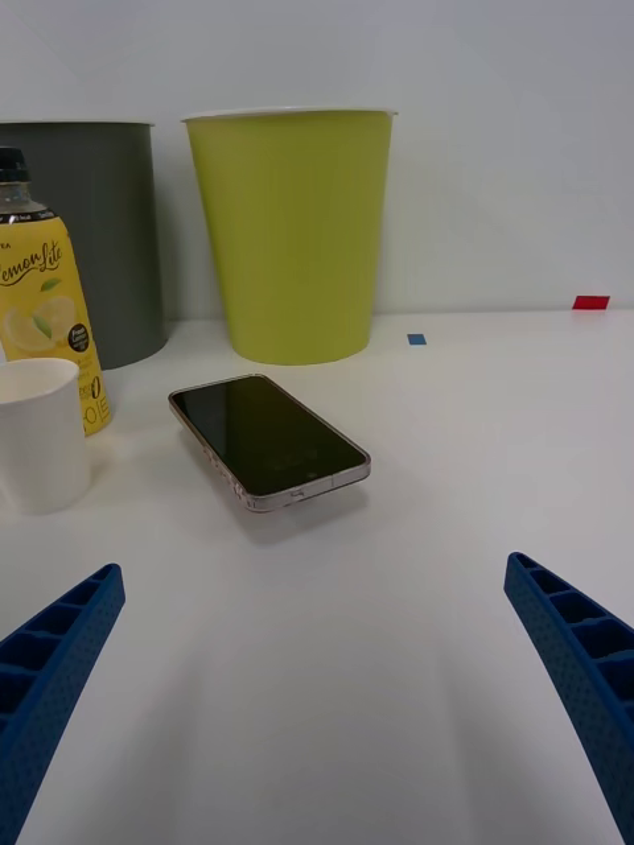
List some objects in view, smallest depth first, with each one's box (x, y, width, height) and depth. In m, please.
- white paper cup: [0, 358, 90, 156]; 0.310 m
- black smartphone: [169, 375, 202, 137]; 0.310 m
- yellow lemon drink bottle: [0, 147, 111, 287]; 0.357 m
- green bin: [184, 108, 211, 256]; 0.452 m
- dark gray bin: [0, 121, 166, 247]; 0.461 m
- blue tape piece: [407, 334, 20, 12]; 0.596 m
- red tape piece: [573, 296, 37, 14]; 0.680 m

